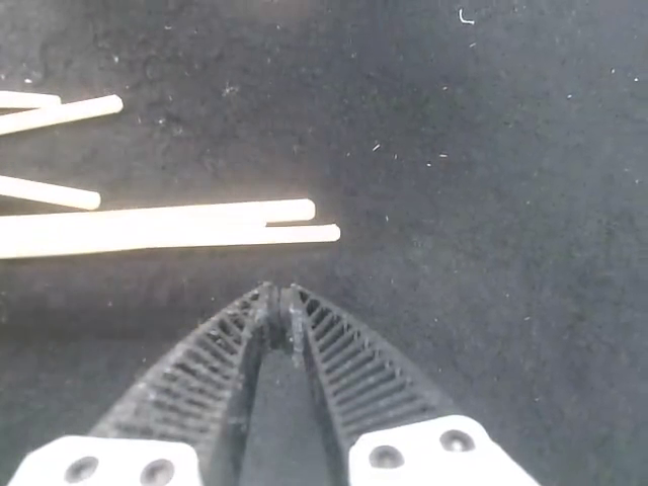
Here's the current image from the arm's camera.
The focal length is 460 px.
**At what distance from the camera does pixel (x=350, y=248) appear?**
About 16.6 cm.

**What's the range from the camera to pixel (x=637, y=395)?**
16.4 cm.

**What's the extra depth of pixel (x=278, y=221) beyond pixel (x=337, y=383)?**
It's 6.9 cm deeper.

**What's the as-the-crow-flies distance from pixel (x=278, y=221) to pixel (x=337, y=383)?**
About 8.0 cm, straight-line.

